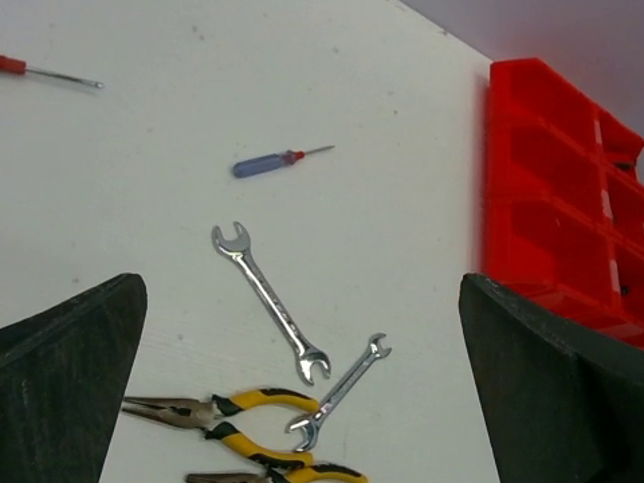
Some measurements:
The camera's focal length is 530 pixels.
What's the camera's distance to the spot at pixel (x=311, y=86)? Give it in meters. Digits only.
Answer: 0.601
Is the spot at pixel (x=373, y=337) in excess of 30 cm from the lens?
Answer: Yes
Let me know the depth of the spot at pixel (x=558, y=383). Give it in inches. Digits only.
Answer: 3.5
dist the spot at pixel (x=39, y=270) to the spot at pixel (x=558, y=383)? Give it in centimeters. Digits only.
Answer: 39.3
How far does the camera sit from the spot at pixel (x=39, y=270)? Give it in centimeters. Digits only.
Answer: 39.0
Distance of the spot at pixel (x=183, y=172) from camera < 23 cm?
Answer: No
